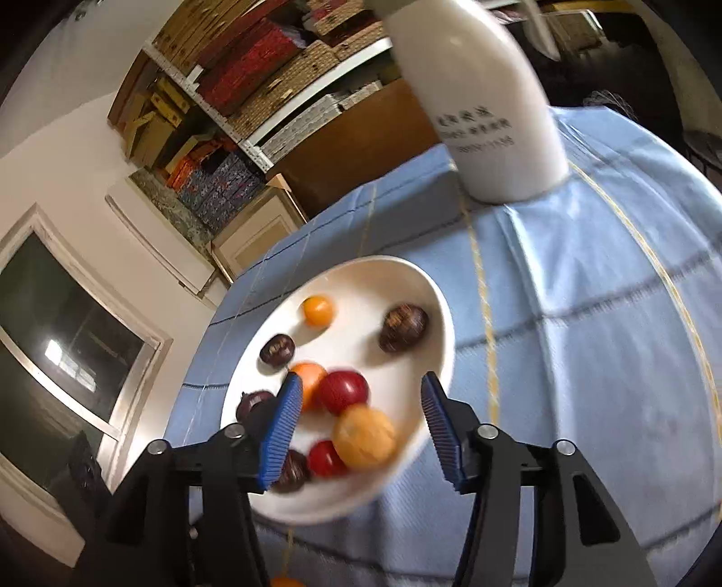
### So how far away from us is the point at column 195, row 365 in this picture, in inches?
20.3 inches from the camera.

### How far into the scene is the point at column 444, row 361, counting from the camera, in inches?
Around 6.1 inches.

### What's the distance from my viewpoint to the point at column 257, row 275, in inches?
Maybe 23.7 inches.

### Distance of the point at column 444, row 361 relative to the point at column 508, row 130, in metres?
About 0.213 metres.

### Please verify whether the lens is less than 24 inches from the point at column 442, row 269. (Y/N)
Y.

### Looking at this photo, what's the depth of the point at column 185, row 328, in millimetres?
The point at column 185, row 328 sits about 1248 millimetres away.

